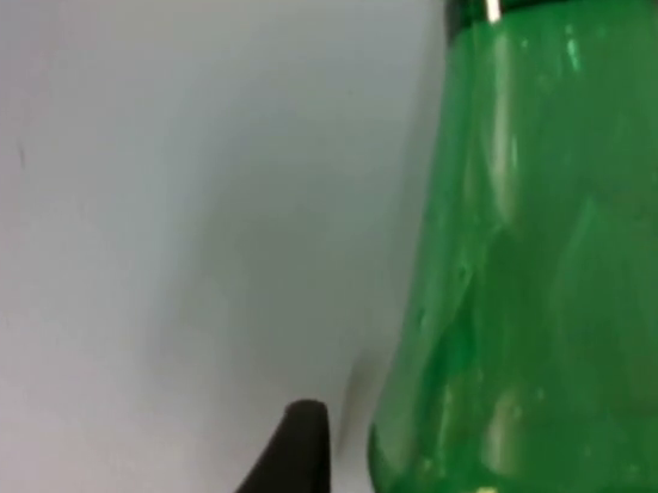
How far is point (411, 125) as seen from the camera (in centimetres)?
12.6

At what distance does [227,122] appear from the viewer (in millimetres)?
130

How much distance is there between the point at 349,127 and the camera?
0.418ft

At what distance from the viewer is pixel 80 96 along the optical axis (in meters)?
0.132

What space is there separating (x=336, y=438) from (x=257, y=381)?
0.058ft

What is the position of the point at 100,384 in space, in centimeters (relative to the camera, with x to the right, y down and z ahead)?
(-4.2, 2.6, 13.6)

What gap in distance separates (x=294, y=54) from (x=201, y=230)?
0.035 metres

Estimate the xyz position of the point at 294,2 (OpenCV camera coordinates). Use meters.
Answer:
(-0.006, -0.042, 0.127)

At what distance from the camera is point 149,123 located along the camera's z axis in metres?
0.131

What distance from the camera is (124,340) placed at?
0.135 m

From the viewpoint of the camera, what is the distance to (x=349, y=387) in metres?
0.131

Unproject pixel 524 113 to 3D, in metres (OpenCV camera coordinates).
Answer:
(0.032, -0.021, 0.118)

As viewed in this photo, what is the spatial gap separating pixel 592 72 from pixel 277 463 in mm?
78

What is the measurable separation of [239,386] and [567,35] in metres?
0.082

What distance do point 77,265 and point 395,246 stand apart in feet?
0.191

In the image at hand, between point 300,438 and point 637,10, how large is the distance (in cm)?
8.5

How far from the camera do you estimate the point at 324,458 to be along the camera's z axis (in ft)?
0.335

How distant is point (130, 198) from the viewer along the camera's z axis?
133 millimetres
